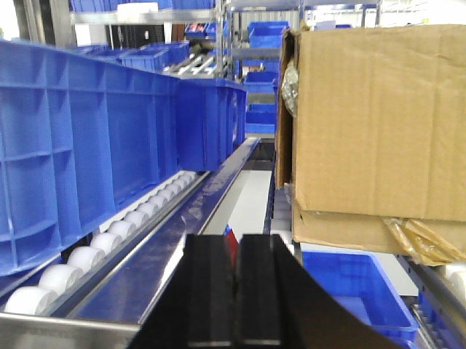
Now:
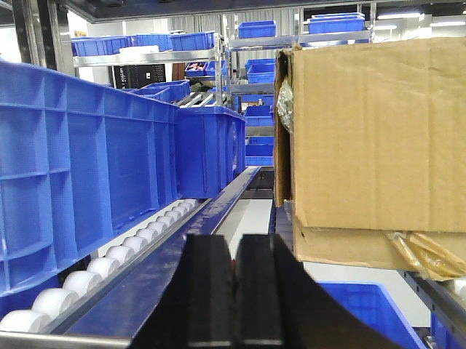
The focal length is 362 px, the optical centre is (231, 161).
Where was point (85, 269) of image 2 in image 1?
[88, 244]
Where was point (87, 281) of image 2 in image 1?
[90, 257]
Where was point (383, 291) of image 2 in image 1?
[374, 262]
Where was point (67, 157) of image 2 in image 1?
[69, 136]
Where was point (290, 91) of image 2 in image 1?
[295, 73]
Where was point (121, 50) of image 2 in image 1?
[119, 7]
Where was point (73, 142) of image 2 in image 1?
[75, 120]
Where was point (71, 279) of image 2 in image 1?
[75, 255]
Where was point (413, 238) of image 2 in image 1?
[409, 225]
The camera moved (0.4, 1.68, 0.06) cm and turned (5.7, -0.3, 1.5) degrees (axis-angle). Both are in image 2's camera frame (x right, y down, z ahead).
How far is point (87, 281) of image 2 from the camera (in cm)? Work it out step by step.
Same point in image 1: (90, 257)
Lens distortion: small
With the camera's turn undone = (90, 257) rotated by (-5.7, 0.3, -1.5) degrees = (91, 300)
Shift in y = 300 − 281 = 19 px
Pixels from centre = 300 − 161 = 139 px
Depth = (focal length × move down − pixels from centre × move ahead) / shift = (362 × 1.68 − 139 × 0.06) / 19 = (608.16 − 8.34) / 19 = 599.82 / 19 = 31.6 cm
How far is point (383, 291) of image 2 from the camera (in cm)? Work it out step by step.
Same point in image 1: (374, 262)
Lens distortion: small
With the camera's turn undone = (374, 262) rotated by (-5.7, 0.3, -1.5) degrees = (384, 298)
Shift in y = 298 − 291 = 7 px, too small to triangulate
Estimated depth ≈ 99.1 cm
